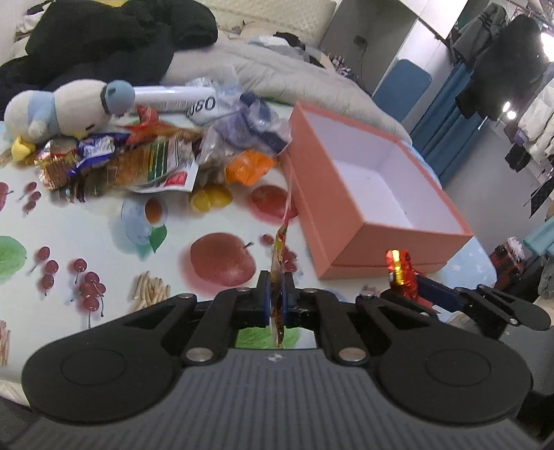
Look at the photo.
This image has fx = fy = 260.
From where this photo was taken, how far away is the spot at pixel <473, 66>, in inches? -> about 41.1 in
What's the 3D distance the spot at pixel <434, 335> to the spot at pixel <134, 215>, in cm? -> about 35.3 cm
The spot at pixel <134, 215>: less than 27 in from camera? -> yes
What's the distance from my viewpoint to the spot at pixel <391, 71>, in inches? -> about 64.2 in
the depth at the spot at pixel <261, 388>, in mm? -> about 48 mm
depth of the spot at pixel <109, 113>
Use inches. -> about 14.1 in
